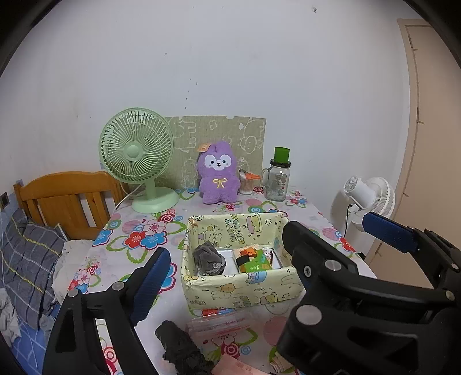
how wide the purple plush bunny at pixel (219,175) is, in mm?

about 134 mm

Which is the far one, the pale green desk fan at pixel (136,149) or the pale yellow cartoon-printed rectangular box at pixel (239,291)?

the pale green desk fan

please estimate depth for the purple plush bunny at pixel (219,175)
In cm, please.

about 57.2 cm

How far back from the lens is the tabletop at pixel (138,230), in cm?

about 43.9 cm

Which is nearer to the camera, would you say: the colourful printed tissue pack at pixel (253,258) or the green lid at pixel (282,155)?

the colourful printed tissue pack

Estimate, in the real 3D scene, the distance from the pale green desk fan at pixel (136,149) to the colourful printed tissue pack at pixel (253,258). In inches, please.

about 14.5 in

